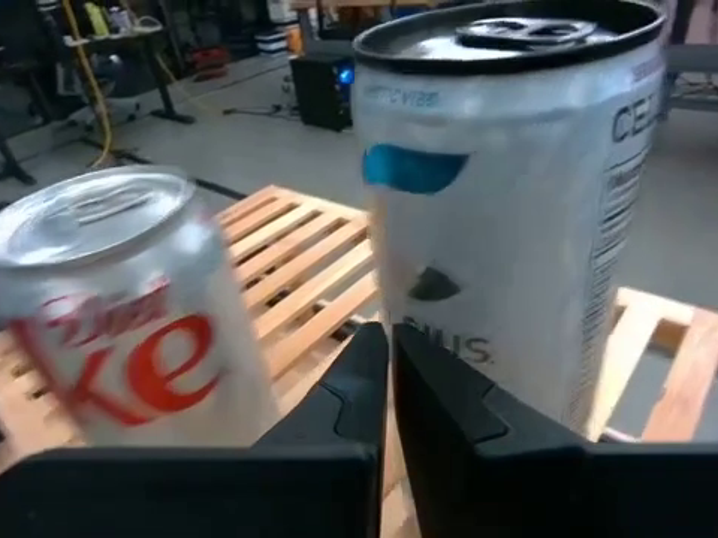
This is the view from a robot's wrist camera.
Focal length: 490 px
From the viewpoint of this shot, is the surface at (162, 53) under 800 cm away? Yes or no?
yes
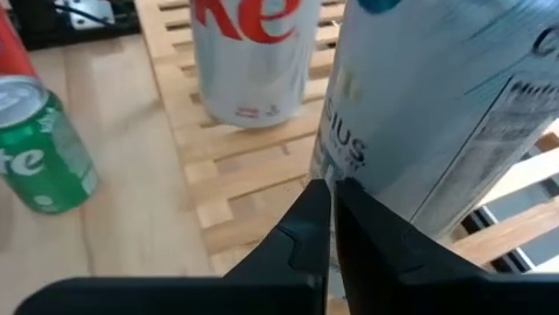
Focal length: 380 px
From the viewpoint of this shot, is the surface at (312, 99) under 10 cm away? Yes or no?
no
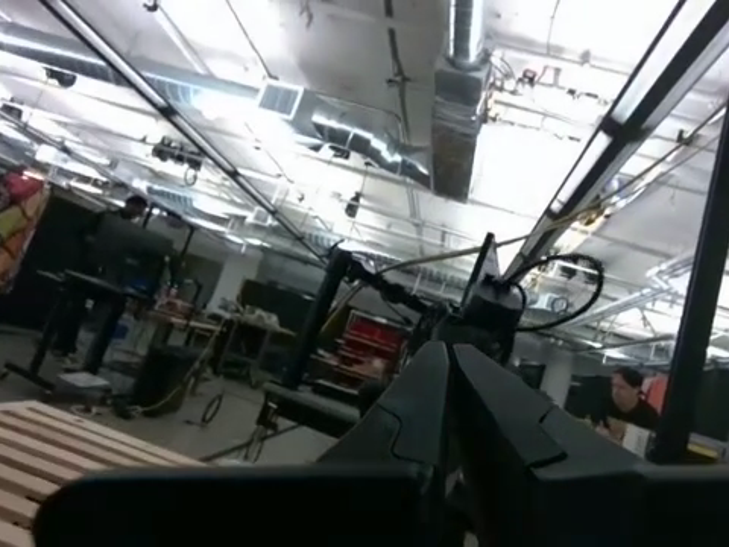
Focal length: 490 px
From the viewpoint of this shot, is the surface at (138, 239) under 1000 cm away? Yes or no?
yes
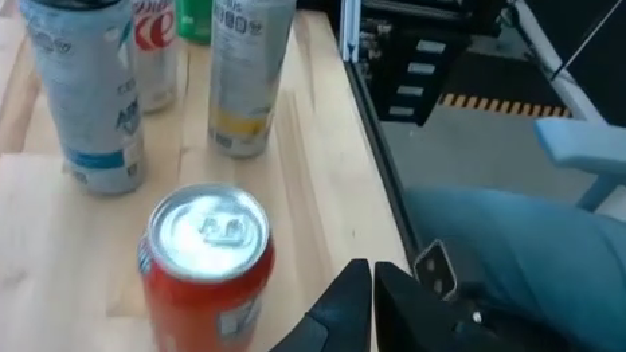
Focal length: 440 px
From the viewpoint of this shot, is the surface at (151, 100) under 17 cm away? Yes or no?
no
